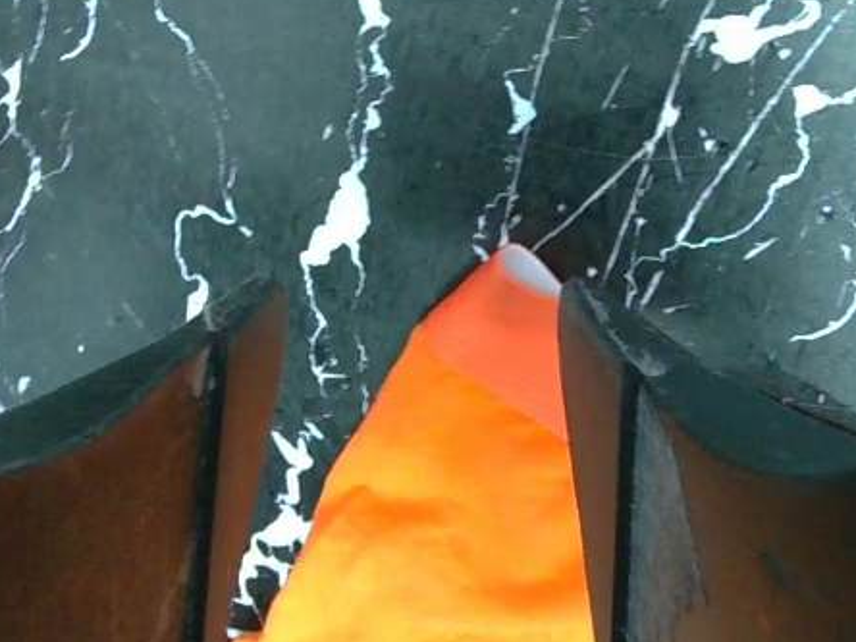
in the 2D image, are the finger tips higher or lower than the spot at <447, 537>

Higher

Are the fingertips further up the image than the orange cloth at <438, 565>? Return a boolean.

True

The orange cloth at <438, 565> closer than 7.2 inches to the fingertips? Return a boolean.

True

